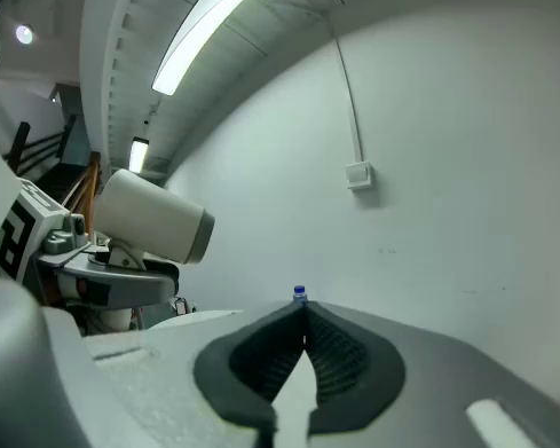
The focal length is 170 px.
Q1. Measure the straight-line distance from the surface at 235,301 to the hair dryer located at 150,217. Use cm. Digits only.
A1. 116.0

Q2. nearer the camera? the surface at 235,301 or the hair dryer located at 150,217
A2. hair dryer located at 150,217

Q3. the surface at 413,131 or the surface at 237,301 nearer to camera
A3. surface at 413,131

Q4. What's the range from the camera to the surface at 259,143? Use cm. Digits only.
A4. 103.5

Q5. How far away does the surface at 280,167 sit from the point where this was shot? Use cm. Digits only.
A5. 89.4

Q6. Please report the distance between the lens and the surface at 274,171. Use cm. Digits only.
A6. 92.4

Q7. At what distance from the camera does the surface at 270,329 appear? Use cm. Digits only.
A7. 7.8

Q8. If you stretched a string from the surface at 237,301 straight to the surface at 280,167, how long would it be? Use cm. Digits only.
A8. 90.6

